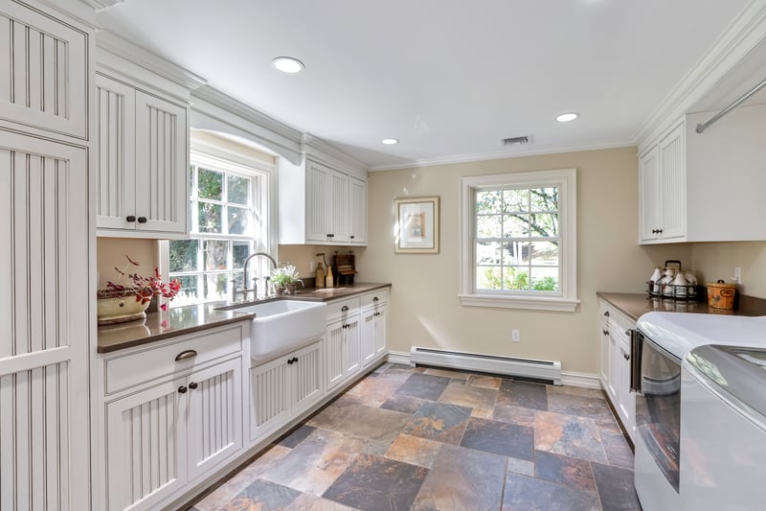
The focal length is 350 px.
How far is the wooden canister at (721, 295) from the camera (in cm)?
228.5
